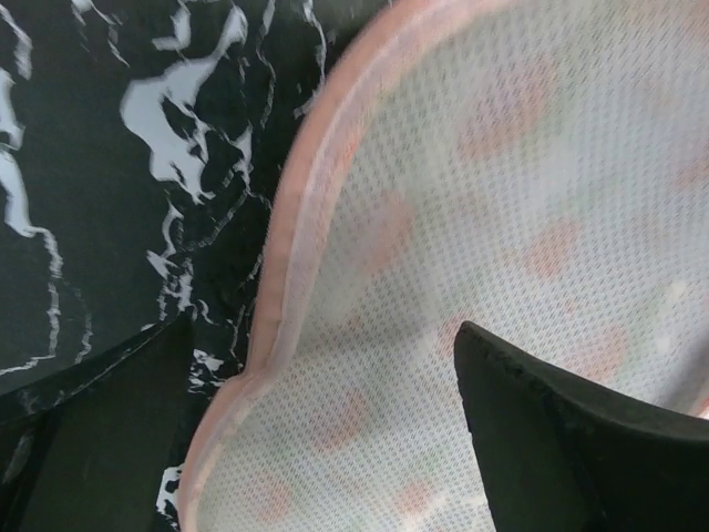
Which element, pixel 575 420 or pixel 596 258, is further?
pixel 596 258

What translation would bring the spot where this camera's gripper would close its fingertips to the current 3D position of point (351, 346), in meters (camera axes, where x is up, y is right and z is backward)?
(-0.008, 0.009, -0.018)

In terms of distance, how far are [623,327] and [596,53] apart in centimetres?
9.9

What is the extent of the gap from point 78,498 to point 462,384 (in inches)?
3.93

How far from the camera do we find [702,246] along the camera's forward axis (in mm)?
174

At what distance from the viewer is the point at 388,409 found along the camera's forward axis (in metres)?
0.18

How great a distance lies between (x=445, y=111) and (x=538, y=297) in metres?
0.08

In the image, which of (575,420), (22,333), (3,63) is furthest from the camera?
(22,333)

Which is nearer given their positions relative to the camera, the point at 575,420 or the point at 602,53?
the point at 575,420

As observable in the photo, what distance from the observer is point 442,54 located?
5.39 inches

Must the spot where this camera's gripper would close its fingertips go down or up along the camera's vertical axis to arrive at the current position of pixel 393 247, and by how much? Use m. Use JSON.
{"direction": "up", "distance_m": 0.026}

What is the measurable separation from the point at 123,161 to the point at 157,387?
2.98 inches

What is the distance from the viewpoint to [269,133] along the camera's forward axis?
5.89 inches

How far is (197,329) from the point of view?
17.2cm

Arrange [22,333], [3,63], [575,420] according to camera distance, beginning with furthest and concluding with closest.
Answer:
1. [22,333]
2. [3,63]
3. [575,420]

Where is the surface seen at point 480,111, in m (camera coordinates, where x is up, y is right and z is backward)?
(0.047, 0.038, -0.149)

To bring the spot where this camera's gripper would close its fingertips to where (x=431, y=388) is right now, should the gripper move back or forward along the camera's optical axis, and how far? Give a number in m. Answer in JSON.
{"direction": "forward", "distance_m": 0.036}

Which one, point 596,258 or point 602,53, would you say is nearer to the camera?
point 602,53

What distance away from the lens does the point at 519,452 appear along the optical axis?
99 mm

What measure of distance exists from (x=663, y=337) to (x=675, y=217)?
0.05 metres

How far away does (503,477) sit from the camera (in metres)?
0.11

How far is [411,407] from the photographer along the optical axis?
184 millimetres

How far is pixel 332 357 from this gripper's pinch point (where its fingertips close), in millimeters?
20

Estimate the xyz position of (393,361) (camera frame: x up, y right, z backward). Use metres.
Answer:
(-0.035, 0.014, -0.176)

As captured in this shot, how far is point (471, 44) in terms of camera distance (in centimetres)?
13.8

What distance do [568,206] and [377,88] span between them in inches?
3.58

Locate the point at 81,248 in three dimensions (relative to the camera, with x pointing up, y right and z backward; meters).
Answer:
(0.006, -0.093, -0.158)
